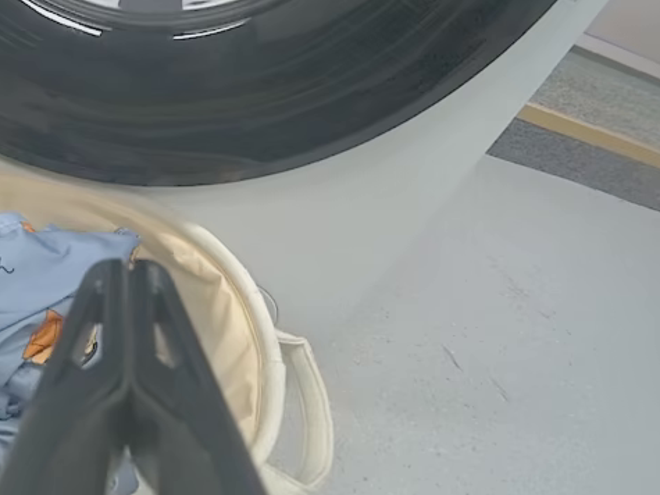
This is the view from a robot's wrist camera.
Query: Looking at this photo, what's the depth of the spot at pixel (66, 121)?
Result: About 42.3 centimeters
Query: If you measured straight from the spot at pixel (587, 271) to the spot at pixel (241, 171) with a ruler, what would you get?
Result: About 85.5 centimeters
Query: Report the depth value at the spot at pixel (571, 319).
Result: About 107.5 centimeters
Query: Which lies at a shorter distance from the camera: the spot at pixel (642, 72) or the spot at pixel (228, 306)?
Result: The spot at pixel (228, 306)
